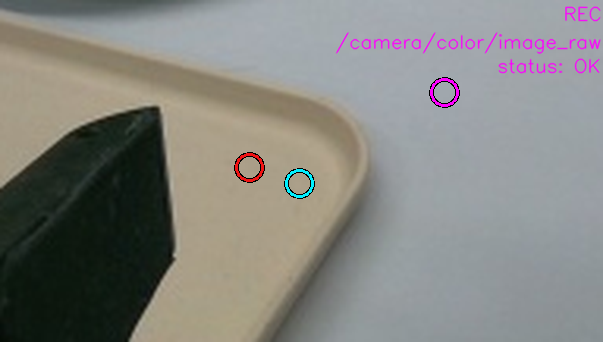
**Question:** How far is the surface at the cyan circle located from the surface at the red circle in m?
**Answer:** around 0.019 m

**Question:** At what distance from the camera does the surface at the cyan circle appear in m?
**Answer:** around 0.217 m

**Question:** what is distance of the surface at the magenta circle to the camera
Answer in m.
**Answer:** around 0.248 m

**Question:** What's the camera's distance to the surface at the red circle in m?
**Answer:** around 0.225 m

